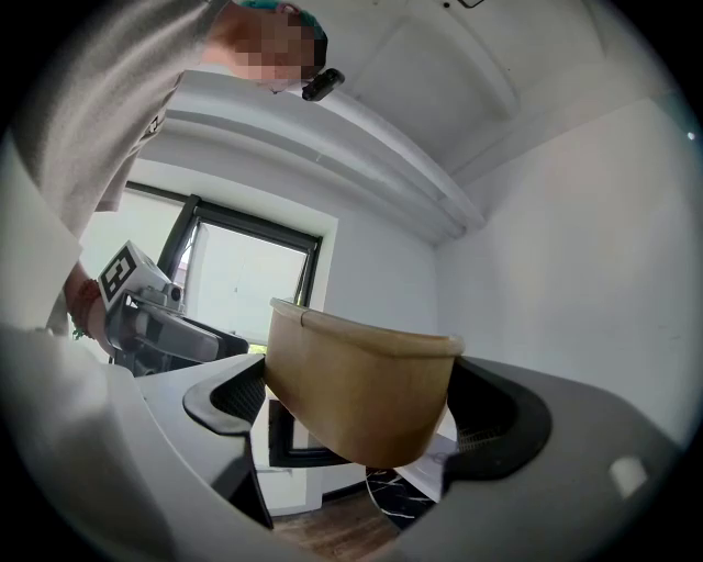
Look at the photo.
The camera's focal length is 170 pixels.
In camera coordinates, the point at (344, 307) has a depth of 86.6cm.
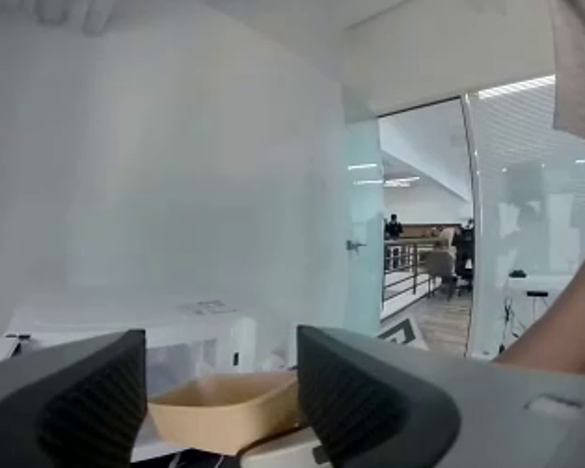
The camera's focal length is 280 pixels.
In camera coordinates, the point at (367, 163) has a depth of 266.3cm.
